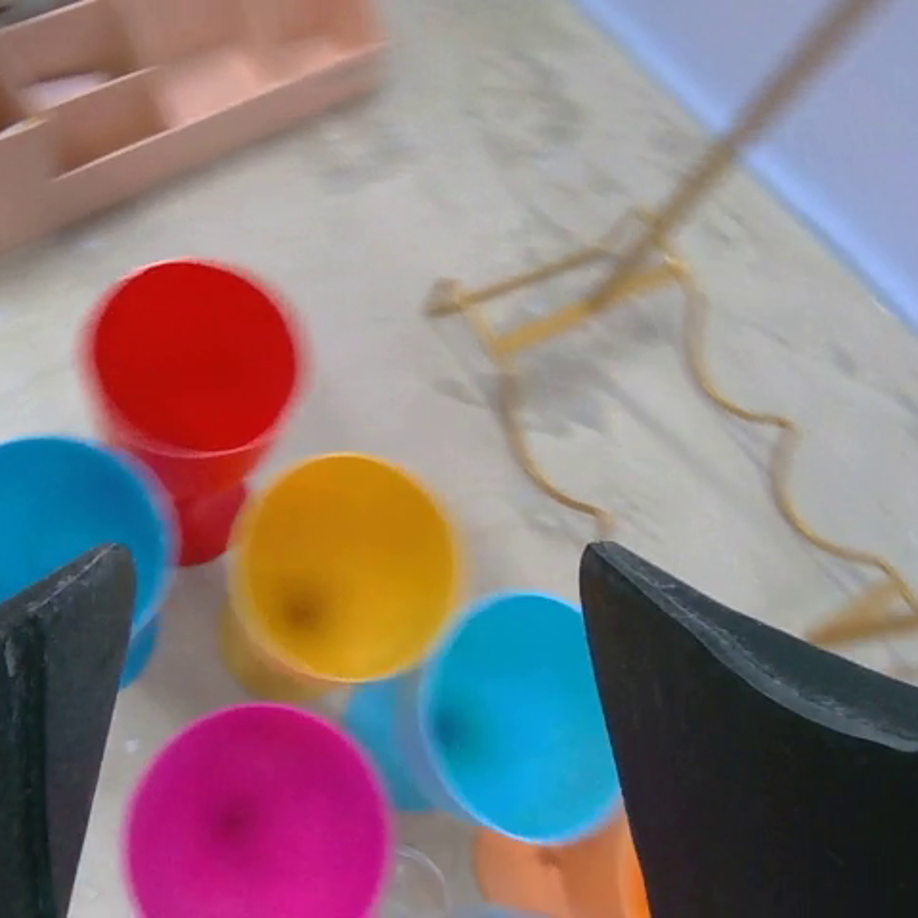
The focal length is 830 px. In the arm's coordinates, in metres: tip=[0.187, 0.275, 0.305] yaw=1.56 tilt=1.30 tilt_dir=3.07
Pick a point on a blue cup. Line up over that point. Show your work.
Blue cup: pixel (48, 498)
Going straight down, the gripper lands at: (240, 725)
Gap right in the image ≈ -0.079 m
Gap up in the image ≈ 0.057 m
Image right, in the arm's axes = (cos(yaw), sin(yaw)) = (cos(1.56), sin(1.56)) = (0.011, 1.000)
Image up, in the arm's axes = (-sin(yaw), cos(yaw)) = (-1.000, 0.011)
Move = gap right × image right + gap up × image up = -0.079 × (0.011, 1.000) + 0.057 × (-1.000, 0.011) = (-0.058, -0.078) m
Goal = tip + move = (0.187, 0.275) + (-0.058, -0.078) = (0.129, 0.197) m
Distance to move = √((-0.058)² + (-0.078)²) = 0.097 m
Already lined up (within 0.02 m)? 0.097 ≥ 0.02, so no
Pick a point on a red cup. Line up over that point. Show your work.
Red cup: pixel (196, 343)
Going straight down, the gripper lands at: (240, 725)
Gap right in the image ≈ -0.036 m
Gap up in the image ≈ 0.144 m
Image right, in the arm's axes = (cos(yaw), sin(yaw)) = (cos(1.56), sin(1.56)) = (0.011, 1.000)
Image up, in the arm's axes = (-sin(yaw), cos(yaw)) = (-1.000, 0.011)
Move = gap right × image right + gap up × image up = -0.036 × (0.011, 1.000) + 0.144 × (-1.000, 0.011) = (-0.144, -0.034) m
Goal = tip + move = (0.187, 0.275) + (-0.144, -0.034) = (0.043, 0.241) m
Distance to move = √((-0.144)² + (-0.034)²) = 0.148 m
Already lined up (within 0.02 m)? 0.148 ≥ 0.02, so no
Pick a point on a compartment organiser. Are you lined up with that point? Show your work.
Compartment organiser: pixel (37, 115)
Going straight down, the gripper lands at: (240, 725)
Gap right in the image ≈ -0.128 m
Gap up in the image ≈ 0.297 m
Image right, in the arm's axes = (cos(yaw), sin(yaw)) = (cos(1.56), sin(1.56)) = (0.011, 1.000)
Image up, in the arm's axes = (-sin(yaw), cos(yaw)) = (-1.000, 0.011)
Move = gap right × image right + gap up × image up = -0.128 × (0.011, 1.000) + 0.297 × (-1.000, 0.011) = (-0.298, -0.125) m
Goal = tip + move = (0.187, 0.275) + (-0.298, -0.125) = (-0.111, 0.150) m
Distance to move = √((-0.298)² + (-0.125)²) = 0.323 m
Lined up (within 0.02 m)? 0.323 ≥ 0.02, so no
